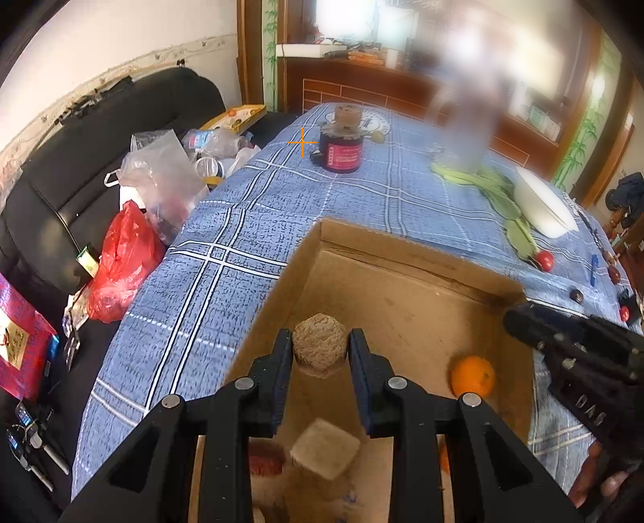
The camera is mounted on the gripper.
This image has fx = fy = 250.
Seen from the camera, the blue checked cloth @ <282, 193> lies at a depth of 25.9 cm.
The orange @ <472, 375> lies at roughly 13.7 cm from the camera.
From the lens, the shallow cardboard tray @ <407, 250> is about 19.4 cm away.
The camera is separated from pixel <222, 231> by 22.5 cm.
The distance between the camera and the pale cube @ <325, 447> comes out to 12.4 cm.
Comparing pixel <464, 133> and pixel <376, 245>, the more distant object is pixel <464, 133>.
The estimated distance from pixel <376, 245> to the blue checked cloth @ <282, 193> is 12.3 cm.
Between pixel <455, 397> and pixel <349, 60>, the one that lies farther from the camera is pixel <349, 60>.
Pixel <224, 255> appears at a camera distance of 20.9 cm.
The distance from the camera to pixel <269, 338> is 16.2 cm.
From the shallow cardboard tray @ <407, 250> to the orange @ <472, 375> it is 11.1 cm.
